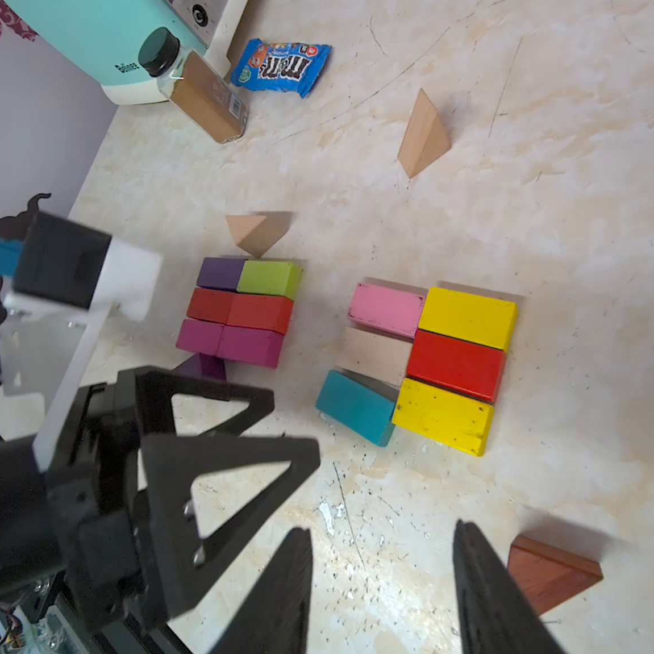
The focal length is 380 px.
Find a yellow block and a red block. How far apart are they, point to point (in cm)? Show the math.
Yellow block: pixel (448, 417), depth: about 24.6 cm
Red block: pixel (459, 365), depth: about 25.3 cm
Offset across the image: about 3.2 cm
Depth offset = 25.3 - 24.6 = 0.7 cm
Straight-line distance = sqrt(offset across the image^2 + depth offset^2) = sqrt(3.2^2 + 0.7^2) = 3.3 cm
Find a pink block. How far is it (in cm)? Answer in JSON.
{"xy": [384, 308], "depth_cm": 28.8}
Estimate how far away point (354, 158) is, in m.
0.363
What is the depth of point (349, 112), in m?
0.383
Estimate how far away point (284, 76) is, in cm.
42.1
